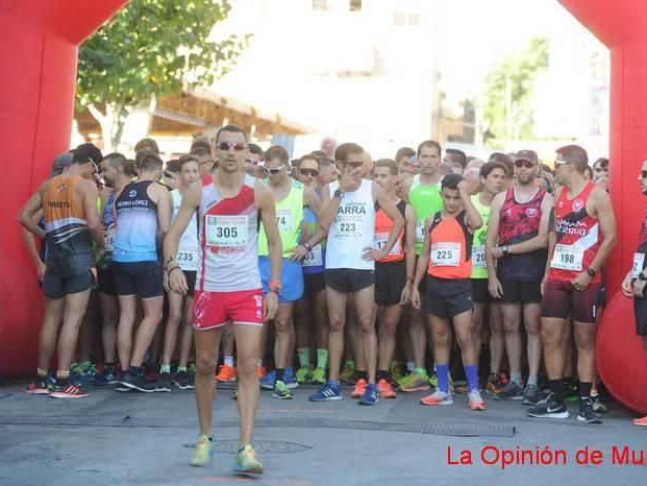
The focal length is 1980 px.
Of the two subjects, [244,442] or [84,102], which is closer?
[244,442]

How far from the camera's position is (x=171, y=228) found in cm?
1237

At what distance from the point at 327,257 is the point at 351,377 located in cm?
230

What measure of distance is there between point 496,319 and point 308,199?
79.2 inches

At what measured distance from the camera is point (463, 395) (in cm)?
1750

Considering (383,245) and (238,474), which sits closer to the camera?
(238,474)

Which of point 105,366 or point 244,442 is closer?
point 244,442

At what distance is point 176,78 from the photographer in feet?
114

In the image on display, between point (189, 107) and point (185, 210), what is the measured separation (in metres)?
32.4

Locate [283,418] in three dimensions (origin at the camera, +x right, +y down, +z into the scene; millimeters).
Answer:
(-299, 1325, 14966)

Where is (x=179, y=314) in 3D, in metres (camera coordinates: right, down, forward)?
(-1.30, 0.64, 17.90)

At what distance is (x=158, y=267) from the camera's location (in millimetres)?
17657

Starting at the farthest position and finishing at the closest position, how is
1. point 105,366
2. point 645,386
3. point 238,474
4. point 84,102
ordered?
1. point 84,102
2. point 105,366
3. point 645,386
4. point 238,474

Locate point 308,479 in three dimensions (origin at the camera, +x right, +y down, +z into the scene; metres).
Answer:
(-0.08, 1.34, 11.26)

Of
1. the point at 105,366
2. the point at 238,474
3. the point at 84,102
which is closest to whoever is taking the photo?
the point at 238,474

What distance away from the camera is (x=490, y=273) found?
17.3 meters

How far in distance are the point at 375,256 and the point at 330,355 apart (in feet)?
3.01

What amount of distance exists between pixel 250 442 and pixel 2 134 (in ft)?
22.0

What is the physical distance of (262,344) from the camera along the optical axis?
721 inches

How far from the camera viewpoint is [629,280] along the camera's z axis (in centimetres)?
1491

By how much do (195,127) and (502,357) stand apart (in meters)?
30.7

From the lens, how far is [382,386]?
17179 mm

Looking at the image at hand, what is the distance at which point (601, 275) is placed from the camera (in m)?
16.2
